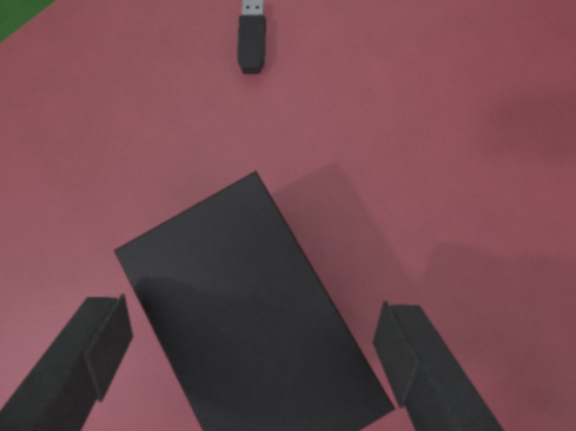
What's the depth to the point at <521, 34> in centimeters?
18.7
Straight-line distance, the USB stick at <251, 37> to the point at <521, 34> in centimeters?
15.1
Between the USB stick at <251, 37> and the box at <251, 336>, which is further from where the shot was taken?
USB stick
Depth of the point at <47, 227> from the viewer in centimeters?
15.6
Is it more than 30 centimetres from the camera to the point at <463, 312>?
No
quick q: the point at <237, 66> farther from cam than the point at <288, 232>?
Yes
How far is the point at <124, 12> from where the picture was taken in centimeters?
17.7
